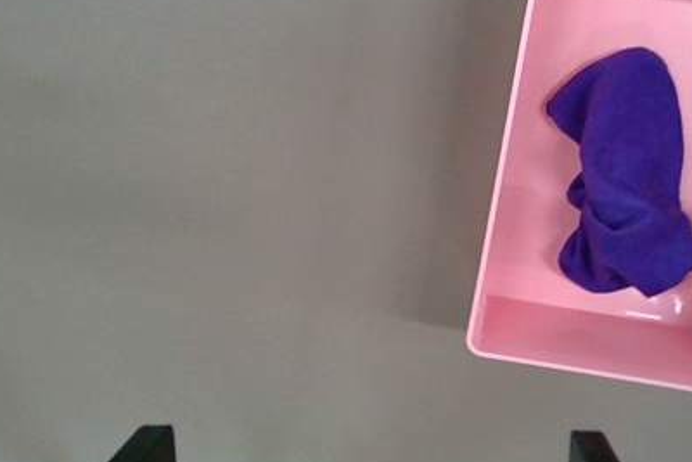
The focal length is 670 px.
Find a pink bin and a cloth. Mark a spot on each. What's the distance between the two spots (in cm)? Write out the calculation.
Pink bin: at (609, 362), depth ~ 55.2 cm
Cloth: at (625, 172), depth ~ 54.6 cm
Offset across the image ~ 15.7 cm
Depth offset = 55.2 - 54.6 = 0.6 cm
Straight-line distance = sqrt(offset across the image**2 + depth offset**2) = sqrt(15.7**2 + 0.6**2) = 15.7 cm
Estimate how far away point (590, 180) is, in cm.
54.6
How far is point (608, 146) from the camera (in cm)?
54.5
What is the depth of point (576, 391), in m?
0.658
